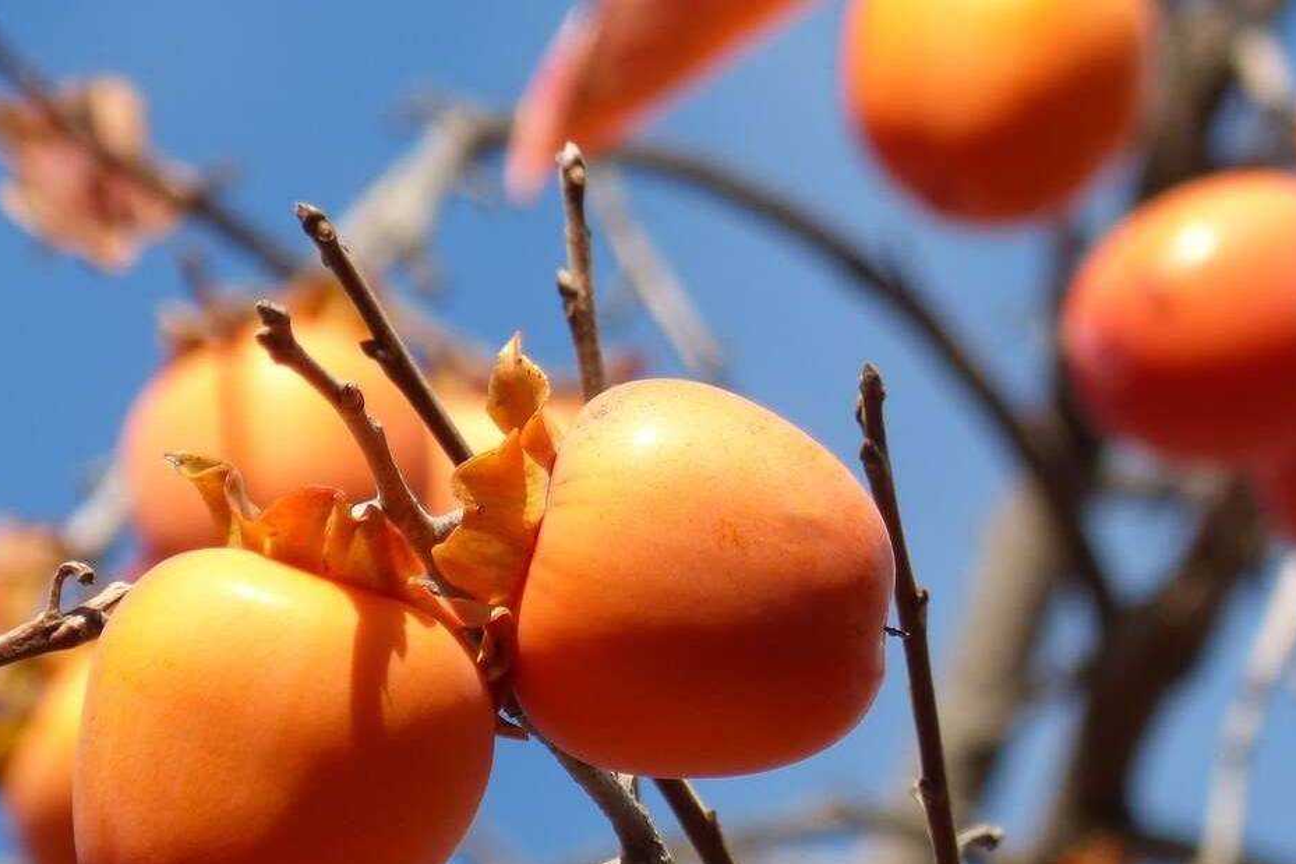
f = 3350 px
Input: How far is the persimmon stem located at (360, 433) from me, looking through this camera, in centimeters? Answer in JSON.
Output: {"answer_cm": 49.0}
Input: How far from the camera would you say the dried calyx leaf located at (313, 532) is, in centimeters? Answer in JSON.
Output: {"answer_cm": 51.5}
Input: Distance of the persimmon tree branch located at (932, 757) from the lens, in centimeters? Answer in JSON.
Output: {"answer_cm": 49.4}
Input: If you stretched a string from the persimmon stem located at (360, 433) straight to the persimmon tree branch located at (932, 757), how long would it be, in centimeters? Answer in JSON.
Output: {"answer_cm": 9.7}
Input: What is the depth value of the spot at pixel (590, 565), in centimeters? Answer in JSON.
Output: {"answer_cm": 49.7}
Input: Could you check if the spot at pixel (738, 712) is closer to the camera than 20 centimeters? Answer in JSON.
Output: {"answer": false}
